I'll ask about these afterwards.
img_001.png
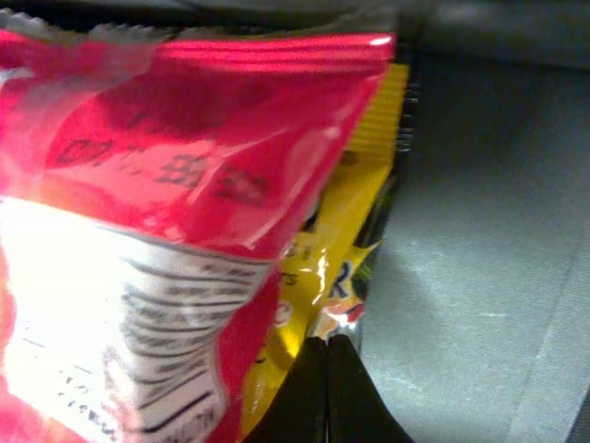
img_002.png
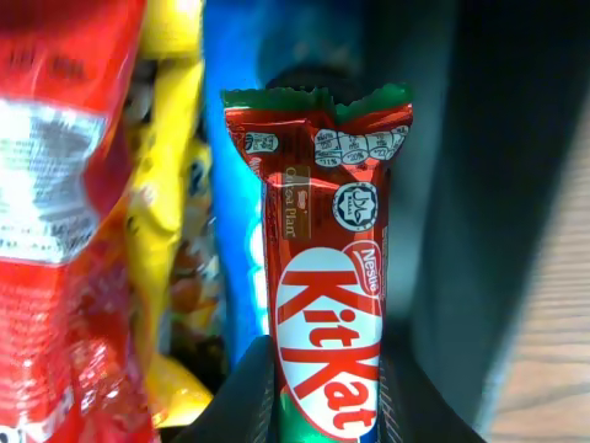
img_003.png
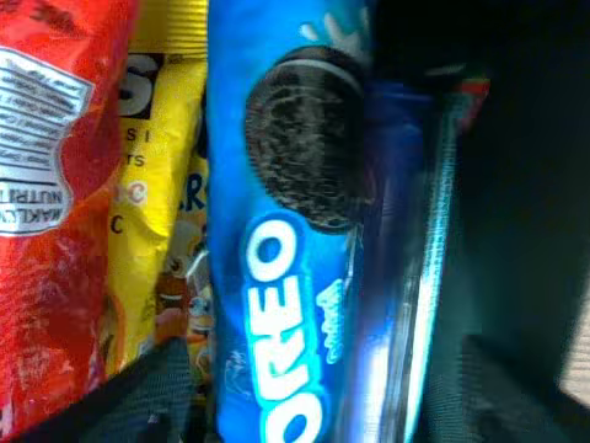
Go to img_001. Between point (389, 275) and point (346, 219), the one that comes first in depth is point (346, 219).
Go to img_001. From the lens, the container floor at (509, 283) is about 117 millimetres away.
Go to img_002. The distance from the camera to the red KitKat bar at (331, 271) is 74 millimetres.
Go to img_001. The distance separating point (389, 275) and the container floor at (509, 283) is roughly 36 millimetres.
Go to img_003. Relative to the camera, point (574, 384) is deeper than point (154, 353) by 78 millimetres.
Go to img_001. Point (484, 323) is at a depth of 123 millimetres.
